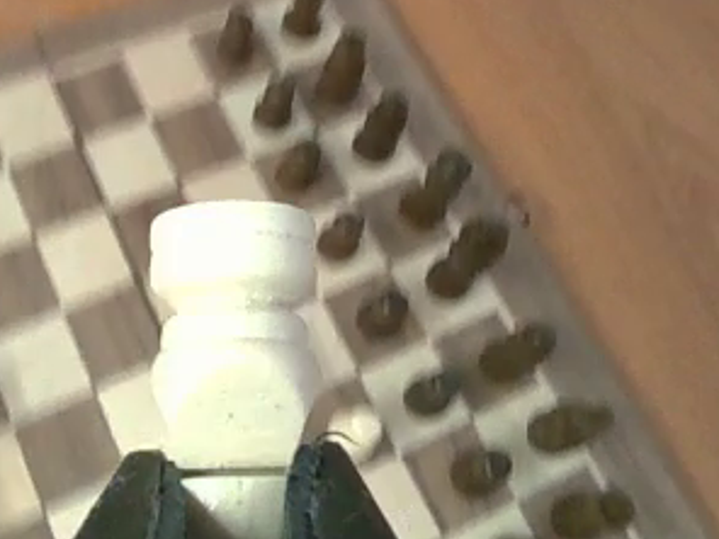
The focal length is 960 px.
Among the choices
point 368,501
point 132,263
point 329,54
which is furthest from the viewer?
point 329,54

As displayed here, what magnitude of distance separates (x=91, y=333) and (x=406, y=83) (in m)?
0.164

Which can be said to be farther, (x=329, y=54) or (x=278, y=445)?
(x=329, y=54)

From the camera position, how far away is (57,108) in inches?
13.99

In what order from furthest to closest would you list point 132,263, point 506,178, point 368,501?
1. point 506,178
2. point 132,263
3. point 368,501

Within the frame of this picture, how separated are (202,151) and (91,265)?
6.3 centimetres

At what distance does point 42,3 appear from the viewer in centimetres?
39.7

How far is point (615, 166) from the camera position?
0.429m

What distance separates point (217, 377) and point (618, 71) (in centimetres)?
39.6

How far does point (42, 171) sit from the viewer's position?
1.135ft

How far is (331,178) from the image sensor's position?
14.61 inches

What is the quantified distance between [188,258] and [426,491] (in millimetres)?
262

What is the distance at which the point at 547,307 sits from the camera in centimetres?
37.5

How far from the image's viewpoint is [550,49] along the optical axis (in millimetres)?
443

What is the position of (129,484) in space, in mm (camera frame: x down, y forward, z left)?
(18, 78, 19)

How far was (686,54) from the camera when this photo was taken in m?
0.458

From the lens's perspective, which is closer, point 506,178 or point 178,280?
point 178,280

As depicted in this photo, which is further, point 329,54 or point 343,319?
point 329,54

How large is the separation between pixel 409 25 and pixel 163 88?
0.411 ft

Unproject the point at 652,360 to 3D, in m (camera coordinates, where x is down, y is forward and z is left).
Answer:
(0.034, 0.402, -0.113)

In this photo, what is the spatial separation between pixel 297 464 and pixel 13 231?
0.280 meters

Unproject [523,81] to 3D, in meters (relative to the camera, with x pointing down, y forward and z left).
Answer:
(-0.085, 0.434, -0.073)

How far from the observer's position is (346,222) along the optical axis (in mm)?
340
